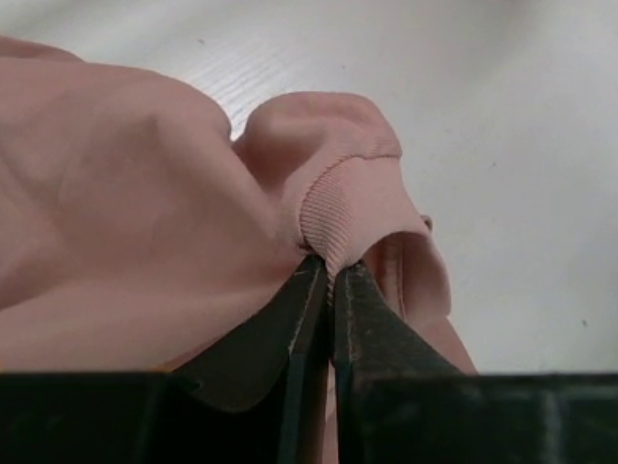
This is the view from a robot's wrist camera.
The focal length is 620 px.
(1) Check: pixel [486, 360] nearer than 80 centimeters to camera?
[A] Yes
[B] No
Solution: A
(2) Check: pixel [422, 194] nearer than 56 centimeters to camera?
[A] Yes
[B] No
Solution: A
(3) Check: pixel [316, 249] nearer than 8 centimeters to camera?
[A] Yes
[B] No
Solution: B
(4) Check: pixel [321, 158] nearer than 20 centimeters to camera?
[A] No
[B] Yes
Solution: B
